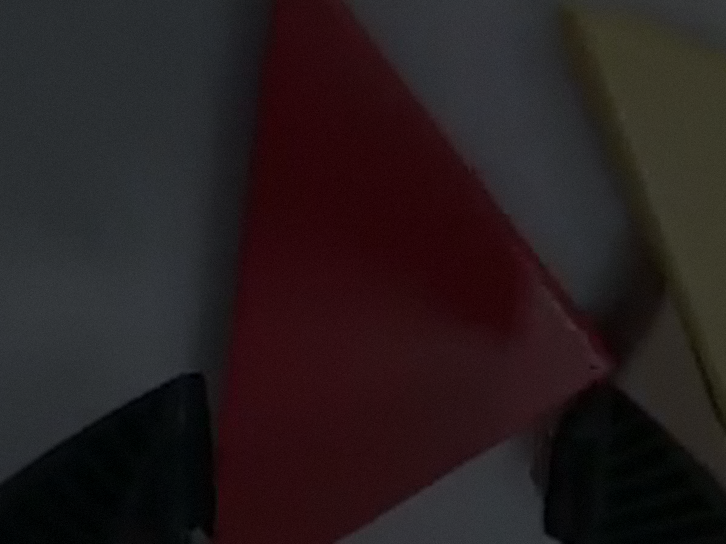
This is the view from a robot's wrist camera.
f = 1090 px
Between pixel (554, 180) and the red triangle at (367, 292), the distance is 3 centimeters.
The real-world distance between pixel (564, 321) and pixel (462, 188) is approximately 2 centimeters.
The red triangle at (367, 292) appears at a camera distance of 13 centimeters.
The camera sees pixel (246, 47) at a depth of 13 centimeters.
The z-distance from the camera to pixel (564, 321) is 13 centimeters.
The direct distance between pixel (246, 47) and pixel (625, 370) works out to 6 centimeters.
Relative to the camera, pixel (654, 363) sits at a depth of 14 centimeters.
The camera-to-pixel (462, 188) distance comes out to 12 centimeters.
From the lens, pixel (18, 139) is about 13 centimeters away.
